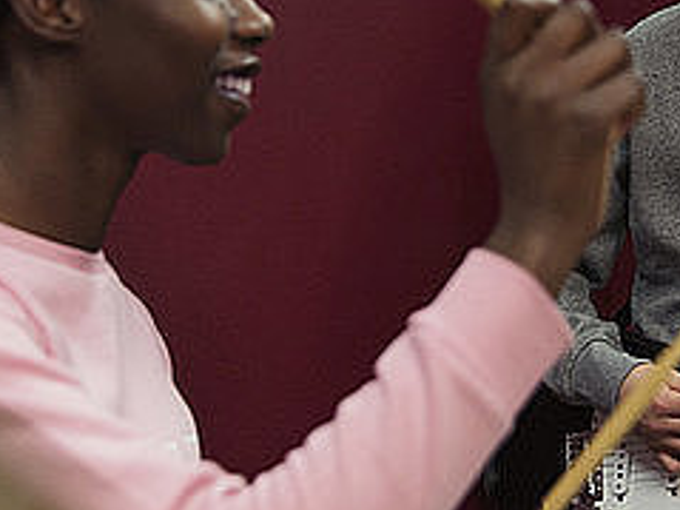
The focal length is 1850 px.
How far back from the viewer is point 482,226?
202 cm

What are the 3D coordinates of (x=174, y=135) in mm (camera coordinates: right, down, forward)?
(-90, -65, 1011)

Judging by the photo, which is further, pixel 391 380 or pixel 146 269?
pixel 146 269

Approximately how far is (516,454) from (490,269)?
1177 mm

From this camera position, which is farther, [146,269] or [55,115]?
[146,269]

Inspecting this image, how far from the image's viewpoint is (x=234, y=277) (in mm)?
1730

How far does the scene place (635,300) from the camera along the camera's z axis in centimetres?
186

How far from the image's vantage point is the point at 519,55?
74 centimetres

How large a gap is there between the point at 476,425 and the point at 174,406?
0.42 metres

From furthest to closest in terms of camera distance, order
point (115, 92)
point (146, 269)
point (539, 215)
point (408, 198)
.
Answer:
point (408, 198), point (146, 269), point (115, 92), point (539, 215)

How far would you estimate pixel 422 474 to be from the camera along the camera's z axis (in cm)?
74

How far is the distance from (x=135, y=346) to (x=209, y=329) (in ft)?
1.89

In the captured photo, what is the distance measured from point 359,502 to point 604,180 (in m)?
0.16

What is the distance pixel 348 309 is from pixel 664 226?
0.33 m

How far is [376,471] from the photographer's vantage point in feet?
2.42

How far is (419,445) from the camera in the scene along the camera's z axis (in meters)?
0.74

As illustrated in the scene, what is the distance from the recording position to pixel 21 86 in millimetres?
1029

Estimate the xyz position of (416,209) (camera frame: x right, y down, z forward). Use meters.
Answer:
(0.08, -0.05, 1.94)

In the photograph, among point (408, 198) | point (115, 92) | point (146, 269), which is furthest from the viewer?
point (408, 198)

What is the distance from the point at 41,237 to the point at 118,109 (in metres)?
0.08

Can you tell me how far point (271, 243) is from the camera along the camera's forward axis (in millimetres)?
1769

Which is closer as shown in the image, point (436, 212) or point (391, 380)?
point (391, 380)

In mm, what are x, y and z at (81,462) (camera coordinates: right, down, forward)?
(-108, 87, 781)
